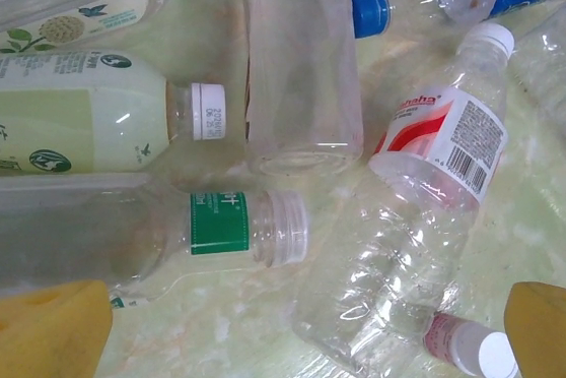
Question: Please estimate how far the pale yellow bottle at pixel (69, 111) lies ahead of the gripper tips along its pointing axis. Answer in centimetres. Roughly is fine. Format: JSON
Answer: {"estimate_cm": 9}

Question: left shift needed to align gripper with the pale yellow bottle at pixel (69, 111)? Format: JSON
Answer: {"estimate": true}

